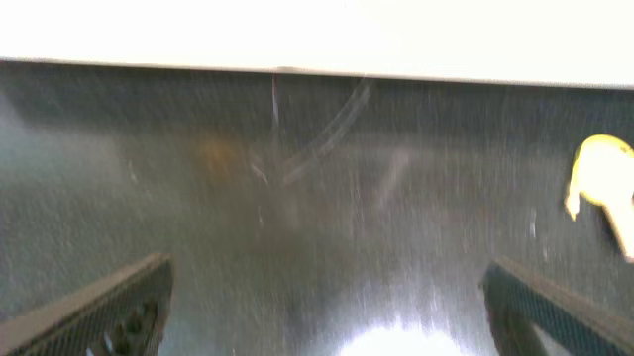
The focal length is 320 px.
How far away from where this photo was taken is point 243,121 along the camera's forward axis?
1.174 ft

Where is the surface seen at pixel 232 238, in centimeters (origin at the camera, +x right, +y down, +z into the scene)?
(-7.5, 5.8, 31.0)

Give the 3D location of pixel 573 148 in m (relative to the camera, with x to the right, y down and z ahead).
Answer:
(0.280, -0.032, 0.338)

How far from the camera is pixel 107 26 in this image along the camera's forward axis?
282 millimetres

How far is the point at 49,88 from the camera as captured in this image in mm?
381

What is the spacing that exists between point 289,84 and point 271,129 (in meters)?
0.062

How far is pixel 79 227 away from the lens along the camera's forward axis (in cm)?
31.7

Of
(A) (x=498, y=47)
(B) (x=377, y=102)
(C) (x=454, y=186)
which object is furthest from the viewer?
(B) (x=377, y=102)

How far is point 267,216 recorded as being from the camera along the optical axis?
0.318m

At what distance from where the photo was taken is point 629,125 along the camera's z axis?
346mm

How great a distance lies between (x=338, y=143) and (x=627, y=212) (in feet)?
0.947

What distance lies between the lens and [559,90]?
36.3cm

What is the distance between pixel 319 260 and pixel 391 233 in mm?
74

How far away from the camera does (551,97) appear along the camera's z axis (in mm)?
361

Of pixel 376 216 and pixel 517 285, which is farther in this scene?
pixel 376 216

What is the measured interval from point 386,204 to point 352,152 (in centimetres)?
6.5

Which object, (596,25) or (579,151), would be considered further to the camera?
(579,151)
